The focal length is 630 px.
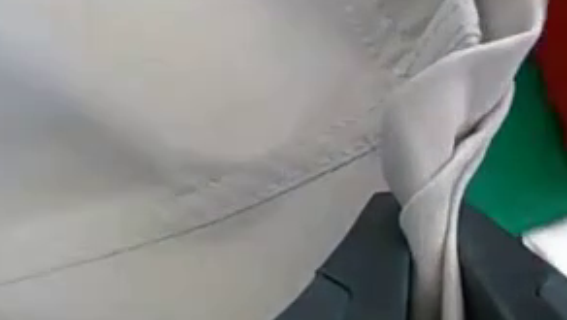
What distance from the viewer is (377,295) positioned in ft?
0.222

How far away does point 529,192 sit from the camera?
37.2 centimetres

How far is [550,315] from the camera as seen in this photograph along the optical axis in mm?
62

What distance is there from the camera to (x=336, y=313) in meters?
0.065

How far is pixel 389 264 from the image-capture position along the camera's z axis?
75 mm

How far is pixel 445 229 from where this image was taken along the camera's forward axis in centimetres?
8.7

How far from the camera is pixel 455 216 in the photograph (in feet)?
0.293

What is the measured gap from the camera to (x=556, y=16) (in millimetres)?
365
